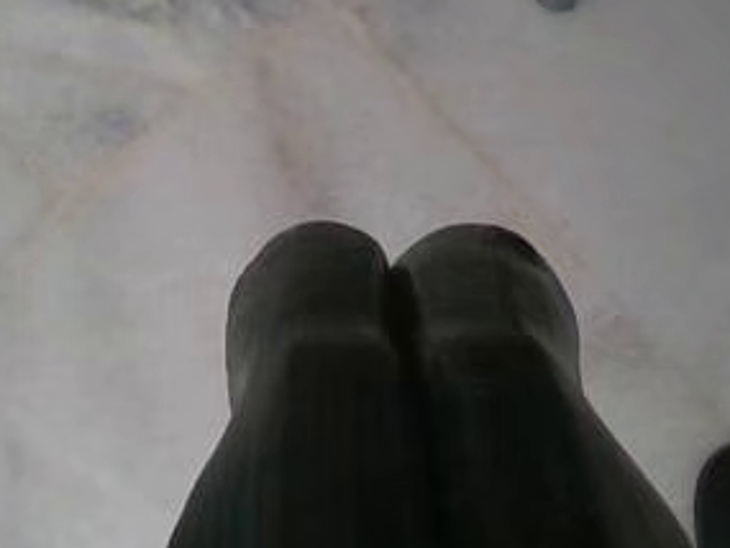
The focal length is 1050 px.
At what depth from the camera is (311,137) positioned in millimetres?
705

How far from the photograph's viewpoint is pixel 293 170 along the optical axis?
2.317 ft

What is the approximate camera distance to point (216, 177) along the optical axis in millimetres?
719

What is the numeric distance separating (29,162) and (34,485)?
229 mm

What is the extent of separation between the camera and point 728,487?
0.610 m

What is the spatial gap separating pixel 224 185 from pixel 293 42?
0.109 metres

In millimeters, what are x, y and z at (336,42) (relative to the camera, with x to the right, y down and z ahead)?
(-20, -156, 708)

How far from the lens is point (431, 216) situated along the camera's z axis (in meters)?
0.680

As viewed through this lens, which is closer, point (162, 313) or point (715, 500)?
point (715, 500)

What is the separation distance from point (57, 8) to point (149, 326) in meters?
0.250

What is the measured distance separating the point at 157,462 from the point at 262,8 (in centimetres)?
31.8

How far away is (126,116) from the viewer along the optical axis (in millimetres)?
741

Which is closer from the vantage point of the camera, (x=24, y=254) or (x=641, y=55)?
(x=641, y=55)

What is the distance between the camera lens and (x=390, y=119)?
693 mm

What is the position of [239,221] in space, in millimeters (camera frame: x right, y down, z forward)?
(-86, -36, 711)

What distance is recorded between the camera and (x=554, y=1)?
665 mm

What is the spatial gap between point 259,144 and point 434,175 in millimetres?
122

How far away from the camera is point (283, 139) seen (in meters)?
0.710

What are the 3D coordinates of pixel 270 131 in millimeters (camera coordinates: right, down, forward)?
(-65, -97, 713)

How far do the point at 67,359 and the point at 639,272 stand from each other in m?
0.386
